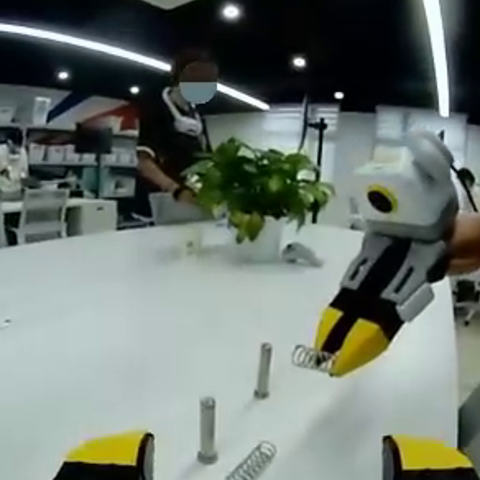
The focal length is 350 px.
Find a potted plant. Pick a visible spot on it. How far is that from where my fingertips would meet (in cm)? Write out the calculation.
Where the fingertips would meet: at (287, 439), depth ≈ 11.6 cm
Potted plant: at (270, 188), depth ≈ 85.2 cm
Ahead = object depth - fingertip depth = 85.2 - 11.6 = 73.6 cm
Right of the fingertips ≈ -2.1 cm
Down from the fingertips ≈ -27.9 cm
Distance = sqrt(ahead^2 + right^2 + down^2) = sqrt(73.6^2 + (-2.1)^2 + (-27.9)^2) = 78.7 cm
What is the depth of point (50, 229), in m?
2.422
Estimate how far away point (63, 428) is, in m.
0.245
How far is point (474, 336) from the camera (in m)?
2.722
